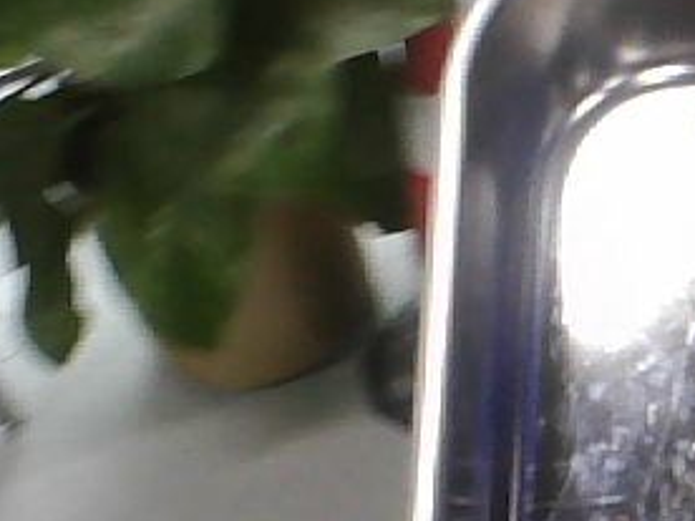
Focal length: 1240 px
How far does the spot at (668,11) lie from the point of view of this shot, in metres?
0.166 m
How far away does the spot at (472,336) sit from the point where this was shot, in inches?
6.1 in
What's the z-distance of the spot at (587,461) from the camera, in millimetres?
147 mm
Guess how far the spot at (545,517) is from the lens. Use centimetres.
14.1 cm
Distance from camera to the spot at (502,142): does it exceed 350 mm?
no
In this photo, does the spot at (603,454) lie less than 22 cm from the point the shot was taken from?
yes
